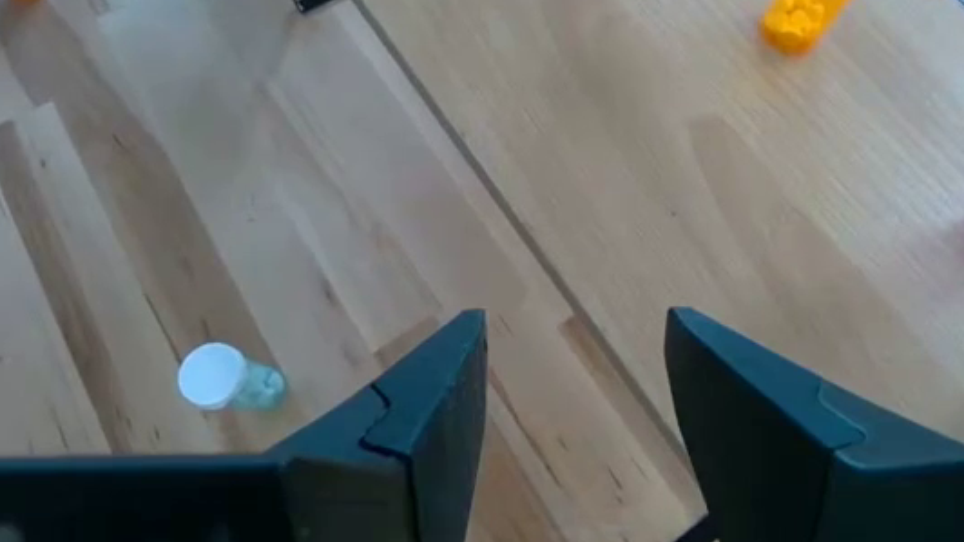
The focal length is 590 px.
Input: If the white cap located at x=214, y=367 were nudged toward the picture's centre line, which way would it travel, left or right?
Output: right
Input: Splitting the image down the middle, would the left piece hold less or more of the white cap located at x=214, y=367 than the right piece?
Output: more
